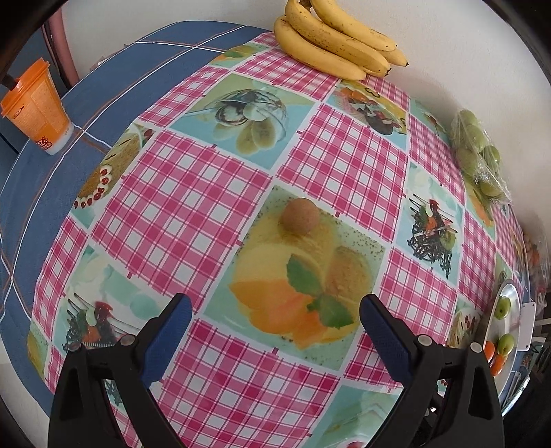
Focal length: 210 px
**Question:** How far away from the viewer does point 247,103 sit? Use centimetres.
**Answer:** About 19.4 centimetres.

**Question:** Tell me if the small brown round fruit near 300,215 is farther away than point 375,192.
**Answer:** No.

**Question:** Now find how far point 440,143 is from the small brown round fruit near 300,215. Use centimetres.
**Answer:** Approximately 31.7 centimetres.

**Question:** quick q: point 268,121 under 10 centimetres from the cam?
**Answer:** No.

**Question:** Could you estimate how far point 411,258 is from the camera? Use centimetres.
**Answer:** Somewhere near 17.6 centimetres.

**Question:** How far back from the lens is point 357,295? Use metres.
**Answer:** Close to 0.158 metres.

